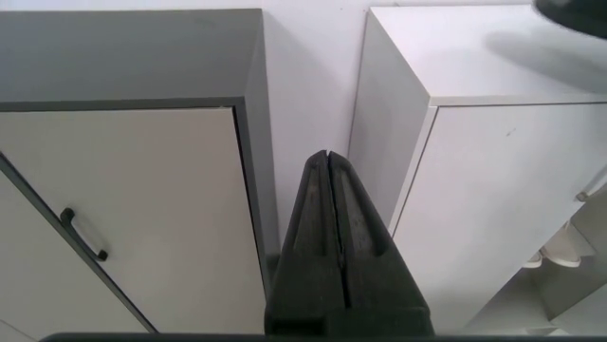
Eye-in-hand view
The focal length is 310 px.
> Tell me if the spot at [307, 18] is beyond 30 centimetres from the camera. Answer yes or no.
Yes.
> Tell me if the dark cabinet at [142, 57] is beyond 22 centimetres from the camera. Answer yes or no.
Yes.
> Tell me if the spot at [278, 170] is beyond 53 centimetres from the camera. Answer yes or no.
Yes.
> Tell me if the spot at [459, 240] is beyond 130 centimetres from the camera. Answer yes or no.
No.
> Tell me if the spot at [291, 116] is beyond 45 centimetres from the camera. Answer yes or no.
Yes.
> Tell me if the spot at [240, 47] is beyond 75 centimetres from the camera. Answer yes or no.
No.
